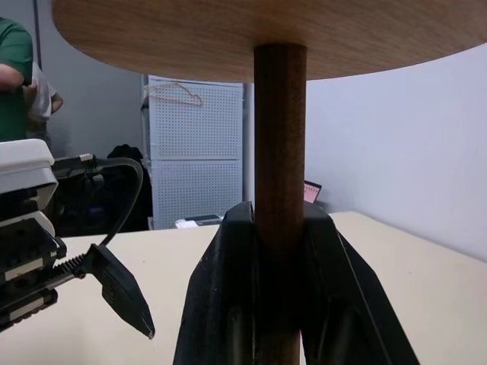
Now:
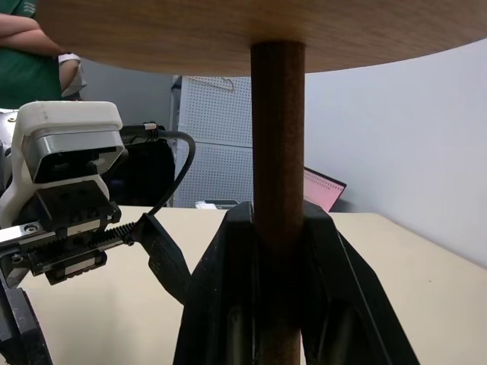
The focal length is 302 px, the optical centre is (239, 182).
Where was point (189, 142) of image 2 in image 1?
[137, 167]
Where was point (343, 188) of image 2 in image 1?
[319, 189]
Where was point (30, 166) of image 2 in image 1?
out of view
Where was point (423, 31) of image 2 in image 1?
on the gripper
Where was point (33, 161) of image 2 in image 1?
out of view
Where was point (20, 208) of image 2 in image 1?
out of view
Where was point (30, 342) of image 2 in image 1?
out of view
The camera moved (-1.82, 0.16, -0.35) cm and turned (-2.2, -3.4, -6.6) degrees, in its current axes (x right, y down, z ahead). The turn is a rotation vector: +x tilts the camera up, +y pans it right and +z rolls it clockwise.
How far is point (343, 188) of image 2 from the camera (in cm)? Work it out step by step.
Match in image 1: (319, 189)
Lens distortion: small
Without the rotation = (319, 189) rotated by (2.2, 3.4, 6.6) degrees = (338, 188)
Disparity in x = 338 - 343 = -5 px, too small to triangulate
Estimated depth ≈ 85.8 cm
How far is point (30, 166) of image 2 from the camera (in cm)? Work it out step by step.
Match in image 1: out of view, so can't triangulate
Estimated depth ≈ 13.5 cm
